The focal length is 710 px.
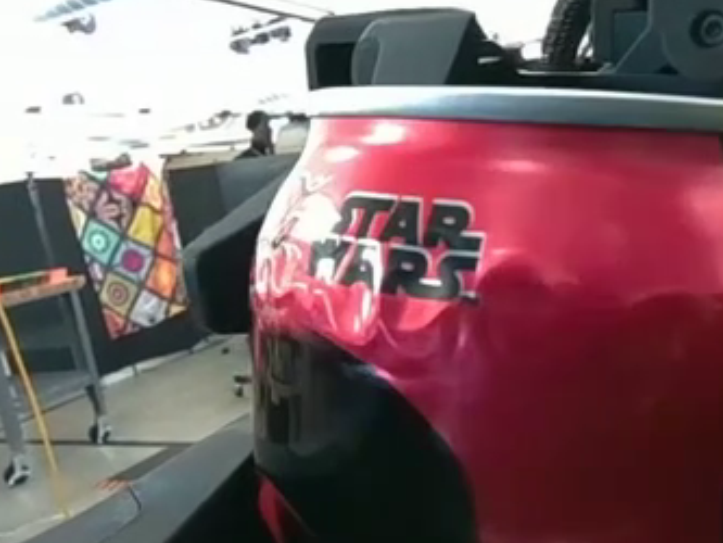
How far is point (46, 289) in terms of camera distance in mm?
3921

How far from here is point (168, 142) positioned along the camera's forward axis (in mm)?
5766

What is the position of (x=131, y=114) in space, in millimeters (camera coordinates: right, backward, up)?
(-1733, -5684, 1194)

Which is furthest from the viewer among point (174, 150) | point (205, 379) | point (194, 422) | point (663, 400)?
point (174, 150)

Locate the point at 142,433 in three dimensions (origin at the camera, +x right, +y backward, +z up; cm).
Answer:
(-127.0, -425.3, -95.4)

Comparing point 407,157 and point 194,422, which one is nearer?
point 407,157

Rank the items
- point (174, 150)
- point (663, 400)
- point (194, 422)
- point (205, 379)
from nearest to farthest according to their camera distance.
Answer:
point (663, 400)
point (194, 422)
point (205, 379)
point (174, 150)

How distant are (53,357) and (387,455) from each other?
475.1 centimetres

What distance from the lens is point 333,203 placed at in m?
0.070

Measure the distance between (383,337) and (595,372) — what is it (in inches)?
0.75

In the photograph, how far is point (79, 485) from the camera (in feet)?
11.885

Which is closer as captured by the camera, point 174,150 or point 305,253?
point 305,253

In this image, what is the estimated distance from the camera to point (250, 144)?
5717 mm

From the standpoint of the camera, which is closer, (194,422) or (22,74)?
(194,422)

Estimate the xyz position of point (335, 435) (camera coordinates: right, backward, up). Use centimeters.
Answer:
(-0.2, -6.7, -1.6)

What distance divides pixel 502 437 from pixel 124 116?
236.12 inches

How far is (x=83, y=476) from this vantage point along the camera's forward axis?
3709mm

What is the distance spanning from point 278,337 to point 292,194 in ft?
0.052

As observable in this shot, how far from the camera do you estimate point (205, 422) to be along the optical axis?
4214mm

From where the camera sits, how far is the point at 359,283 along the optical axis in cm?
6.6

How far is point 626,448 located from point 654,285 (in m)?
0.015

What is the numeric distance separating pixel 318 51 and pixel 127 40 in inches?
232.63

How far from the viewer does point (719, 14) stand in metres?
0.119
